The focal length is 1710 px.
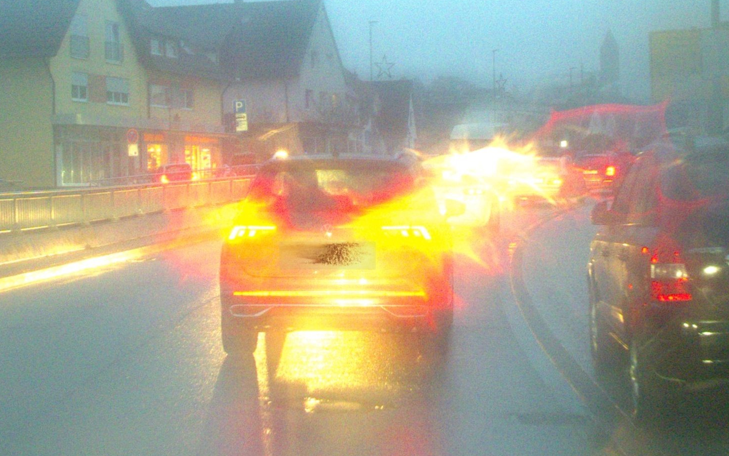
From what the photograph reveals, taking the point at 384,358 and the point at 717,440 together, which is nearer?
the point at 717,440

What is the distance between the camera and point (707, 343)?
9140 millimetres

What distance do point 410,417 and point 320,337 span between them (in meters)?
2.17

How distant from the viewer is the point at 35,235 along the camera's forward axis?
2625 cm

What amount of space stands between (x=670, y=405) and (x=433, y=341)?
351 centimetres

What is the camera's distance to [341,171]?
12.9 metres

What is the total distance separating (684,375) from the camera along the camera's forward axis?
9.17m

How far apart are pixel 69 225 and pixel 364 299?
16436 mm

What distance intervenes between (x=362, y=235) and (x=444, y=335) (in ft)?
3.14

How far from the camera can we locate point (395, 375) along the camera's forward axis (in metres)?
12.6

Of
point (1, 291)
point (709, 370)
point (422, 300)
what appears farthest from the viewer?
point (1, 291)

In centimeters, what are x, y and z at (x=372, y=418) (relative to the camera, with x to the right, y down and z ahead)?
(5, 115, 1045)

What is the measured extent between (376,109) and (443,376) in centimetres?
201

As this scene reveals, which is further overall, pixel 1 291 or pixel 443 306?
pixel 1 291

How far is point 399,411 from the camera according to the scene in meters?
10.9

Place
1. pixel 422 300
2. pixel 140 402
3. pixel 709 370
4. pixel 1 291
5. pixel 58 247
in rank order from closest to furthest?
pixel 709 370 → pixel 140 402 → pixel 422 300 → pixel 1 291 → pixel 58 247

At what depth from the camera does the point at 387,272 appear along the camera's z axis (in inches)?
497

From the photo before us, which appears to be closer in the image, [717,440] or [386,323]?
[717,440]

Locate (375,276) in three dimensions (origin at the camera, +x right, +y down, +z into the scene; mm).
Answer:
(80, 358, 12640)

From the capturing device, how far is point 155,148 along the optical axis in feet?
234

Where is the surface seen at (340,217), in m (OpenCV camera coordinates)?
(-0.18, -0.07, 12.67)

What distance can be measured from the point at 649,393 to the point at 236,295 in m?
3.84

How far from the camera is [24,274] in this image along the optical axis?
23.5 meters
